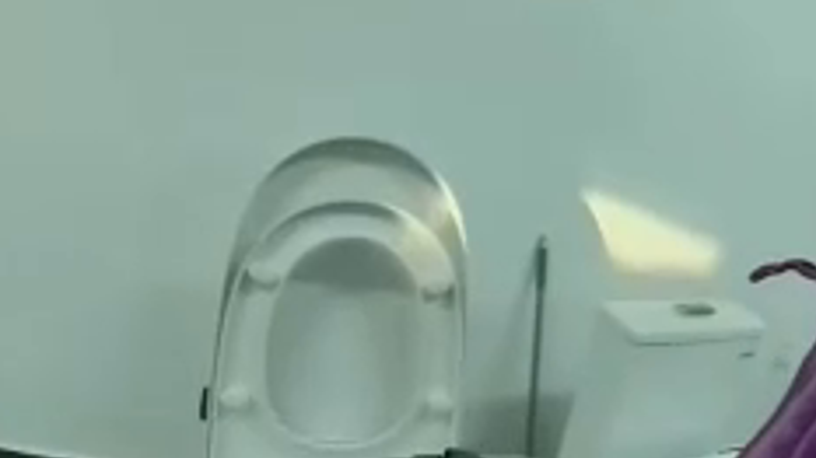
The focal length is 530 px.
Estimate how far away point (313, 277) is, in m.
0.80
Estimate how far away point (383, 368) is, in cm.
84.2
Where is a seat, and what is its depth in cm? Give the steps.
Pixel: (344, 239)
Opposite edges: (218, 344), (460, 344)
Apparent size = 460 − 218 = 242 px
Actual size ≈ 36.6 cm
Distance from the camera = focal length × actual size ÷ apparent size = 530 × 36.6 ÷ 242 = 80.2 cm
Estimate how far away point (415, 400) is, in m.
0.85
